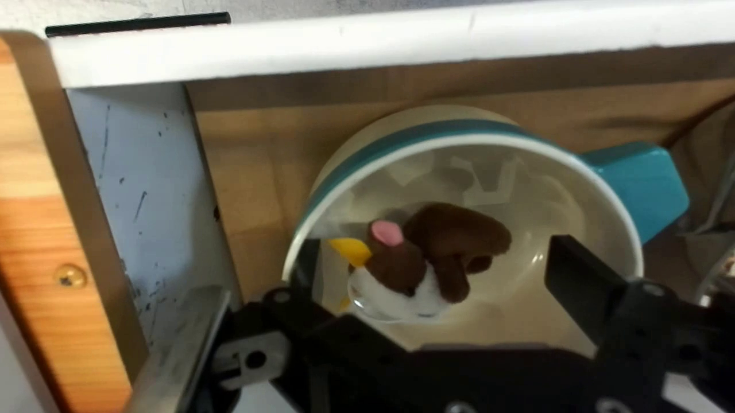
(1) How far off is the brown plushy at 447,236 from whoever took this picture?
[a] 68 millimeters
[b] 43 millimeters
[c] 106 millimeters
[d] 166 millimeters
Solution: d
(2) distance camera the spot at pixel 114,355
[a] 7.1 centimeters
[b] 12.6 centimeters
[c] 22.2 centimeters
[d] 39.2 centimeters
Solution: b
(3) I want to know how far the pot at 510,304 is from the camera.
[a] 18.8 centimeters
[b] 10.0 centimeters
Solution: a
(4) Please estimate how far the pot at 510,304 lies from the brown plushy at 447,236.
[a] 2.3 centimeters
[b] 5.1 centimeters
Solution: b
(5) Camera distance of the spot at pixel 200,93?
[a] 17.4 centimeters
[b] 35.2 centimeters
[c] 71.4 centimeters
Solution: a
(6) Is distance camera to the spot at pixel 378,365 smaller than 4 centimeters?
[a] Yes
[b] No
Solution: b
